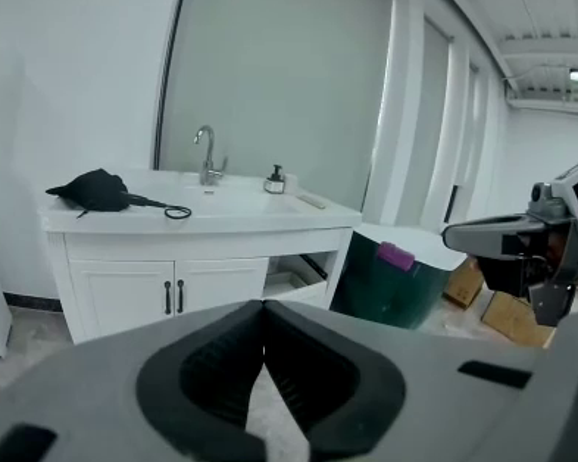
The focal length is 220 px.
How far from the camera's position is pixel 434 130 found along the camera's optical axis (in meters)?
1.78

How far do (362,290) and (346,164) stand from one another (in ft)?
2.78

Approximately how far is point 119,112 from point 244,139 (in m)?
0.64

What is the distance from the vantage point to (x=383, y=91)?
143.9cm

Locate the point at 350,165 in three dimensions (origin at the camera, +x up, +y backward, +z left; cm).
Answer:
(46.0, -153.7, -45.3)

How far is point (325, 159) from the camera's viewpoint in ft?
4.65

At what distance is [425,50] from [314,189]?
64.46 inches

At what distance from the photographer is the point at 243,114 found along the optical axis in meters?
1.06

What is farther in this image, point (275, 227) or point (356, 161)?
point (356, 161)

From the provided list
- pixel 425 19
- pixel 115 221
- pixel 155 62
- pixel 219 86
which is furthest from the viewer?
pixel 425 19

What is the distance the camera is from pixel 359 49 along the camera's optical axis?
121.6cm

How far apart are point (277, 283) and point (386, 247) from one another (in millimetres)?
528

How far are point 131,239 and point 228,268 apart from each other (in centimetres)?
29.4

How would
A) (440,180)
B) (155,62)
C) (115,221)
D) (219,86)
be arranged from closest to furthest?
1. (115,221)
2. (155,62)
3. (219,86)
4. (440,180)

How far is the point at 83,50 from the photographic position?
482 millimetres

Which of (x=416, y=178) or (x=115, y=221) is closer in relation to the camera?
(x=115, y=221)

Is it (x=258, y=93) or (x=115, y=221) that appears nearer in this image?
(x=115, y=221)

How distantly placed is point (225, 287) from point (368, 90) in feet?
5.16

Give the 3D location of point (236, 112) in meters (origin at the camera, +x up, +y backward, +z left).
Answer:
(0.625, -1.039, 0.273)

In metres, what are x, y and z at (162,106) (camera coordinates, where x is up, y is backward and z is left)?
(0.584, -0.843, 0.601)

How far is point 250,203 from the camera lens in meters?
1.00

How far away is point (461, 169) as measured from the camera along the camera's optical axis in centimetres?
215.0

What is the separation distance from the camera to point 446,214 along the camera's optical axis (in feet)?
8.17
